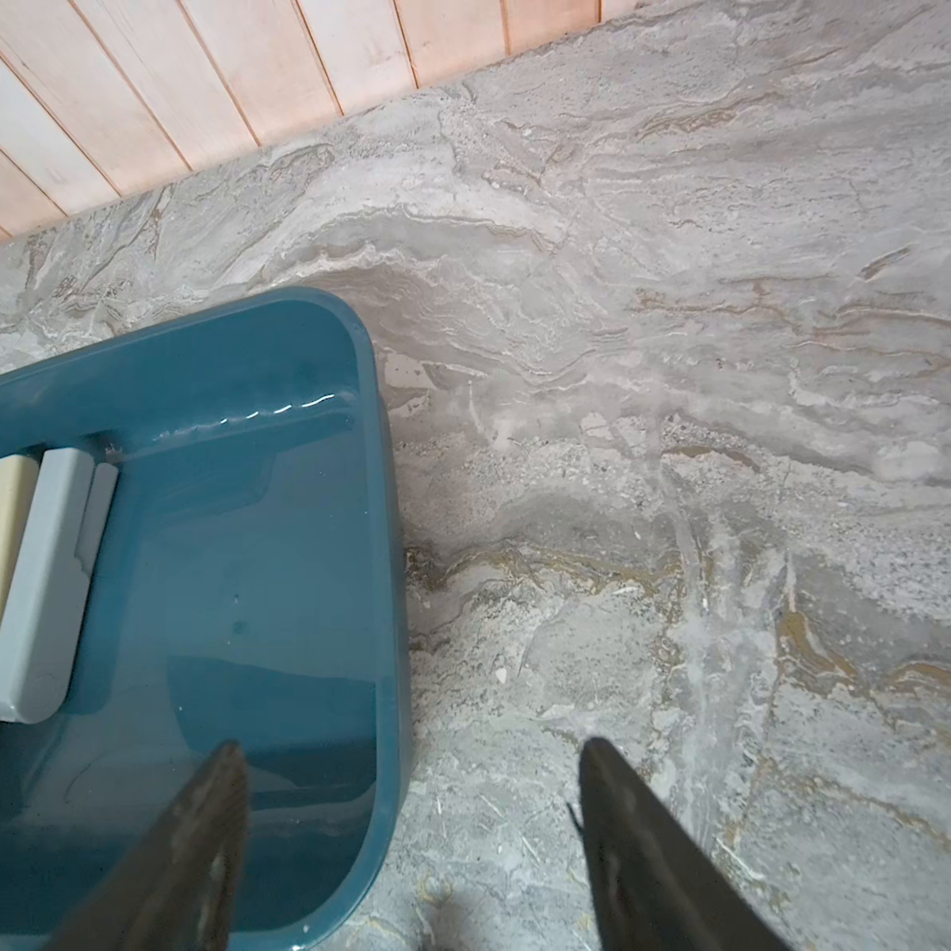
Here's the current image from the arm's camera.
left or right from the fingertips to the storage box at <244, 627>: Left.
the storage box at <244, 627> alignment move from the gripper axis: Left 9.5 cm, down 11.1 cm.
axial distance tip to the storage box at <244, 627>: 15.7 cm.
